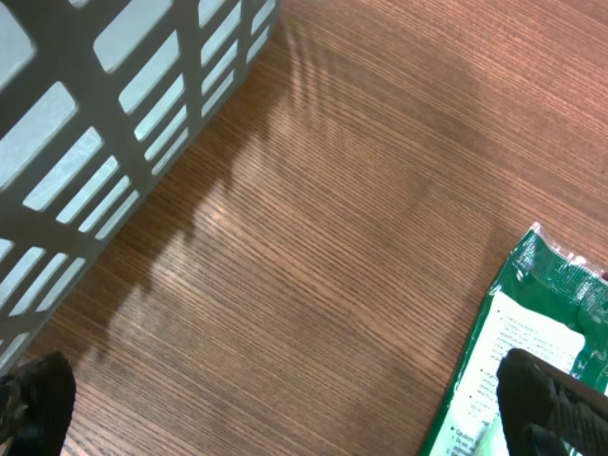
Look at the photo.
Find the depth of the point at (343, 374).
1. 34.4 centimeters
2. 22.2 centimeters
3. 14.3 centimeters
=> 2
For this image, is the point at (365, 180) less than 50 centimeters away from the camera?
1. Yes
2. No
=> 1
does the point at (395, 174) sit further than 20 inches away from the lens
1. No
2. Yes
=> 1
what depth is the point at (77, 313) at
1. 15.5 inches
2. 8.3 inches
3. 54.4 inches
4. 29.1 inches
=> 2
